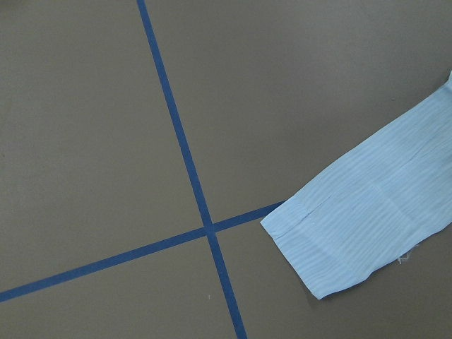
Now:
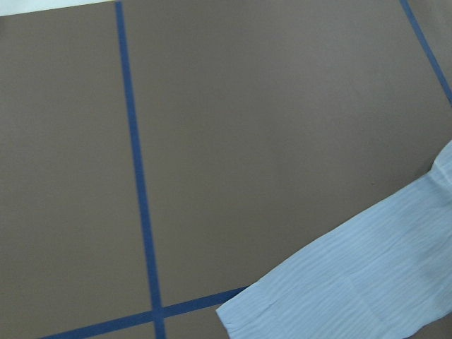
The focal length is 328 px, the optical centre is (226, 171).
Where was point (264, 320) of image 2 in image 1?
[304, 227]
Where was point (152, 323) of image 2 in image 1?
[205, 237]
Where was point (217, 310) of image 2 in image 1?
[261, 221]
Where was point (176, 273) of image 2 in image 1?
[221, 195]
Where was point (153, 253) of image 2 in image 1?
[198, 180]
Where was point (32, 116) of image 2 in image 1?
[74, 74]
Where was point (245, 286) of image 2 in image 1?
[283, 200]
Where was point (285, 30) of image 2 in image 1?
out of view
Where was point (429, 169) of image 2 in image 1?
[446, 80]
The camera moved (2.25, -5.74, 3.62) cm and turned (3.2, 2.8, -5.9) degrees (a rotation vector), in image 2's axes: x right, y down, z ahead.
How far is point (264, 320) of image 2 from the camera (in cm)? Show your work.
In image 1: (304, 227)
Lens distortion: small
Without the rotation = (304, 227) rotated by (-3.2, -2.8, 5.9) degrees = (281, 252)
Disparity in y = 252 - 320 = -68 px
Pixels from centre = 252 - 171 = 81 px
Depth = (focal length · move down - pixels from centre · move ahead) / disparity = (328 · (-5.74) - 81 · 3.62) / (-68) = (-1882.72 - 293.22) / (-68) = -2175.94 / (-68) = 32.0 cm
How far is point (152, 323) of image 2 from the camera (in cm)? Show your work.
In image 1: (205, 237)
Lens distortion: small
Without the rotation = (205, 237) rotated by (-3.2, -2.8, 5.9) degrees = (181, 253)
Disparity in y = 253 - 323 = -70 px
Pixels from centre = 253 - 171 = 82 px
Depth = (focal length · move down - pixels from centre · move ahead) / disparity = (328 · (-5.74) - 82 · 3.62) / (-70) = (-1882.72 - 296.84) / (-70) = -2179.56 / (-70) = 31.1 cm
